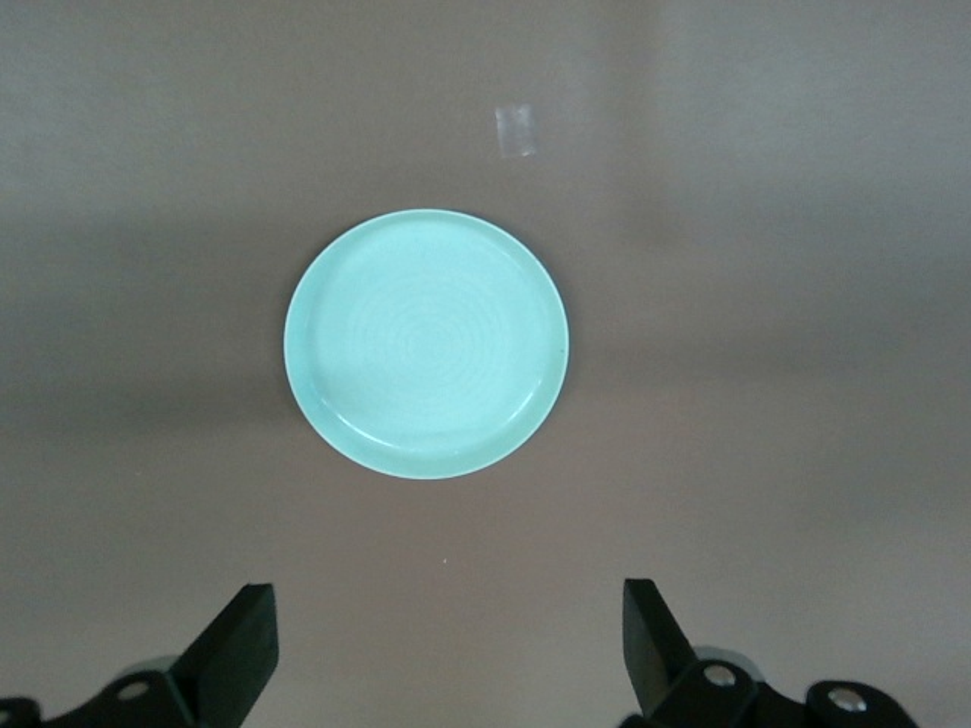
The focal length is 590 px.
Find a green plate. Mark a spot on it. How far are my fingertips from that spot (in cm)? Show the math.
Where the fingertips would meet: pixel (453, 592), depth ≈ 16.4 cm
Green plate: pixel (427, 340), depth ≈ 39.8 cm
Ahead = object depth - fingertip depth = 39.8 - 16.4 = 23.4 cm
Right of the fingertips ≈ -3.2 cm
Down from the fingertips ≈ -8.3 cm
Total distance = √(ahead² + right² + down²) = √(23.4² + (-3.2)² + (-8.3)²) = 25.0 cm
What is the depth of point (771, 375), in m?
0.438
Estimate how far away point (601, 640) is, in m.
0.506
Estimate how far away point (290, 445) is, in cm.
41.4
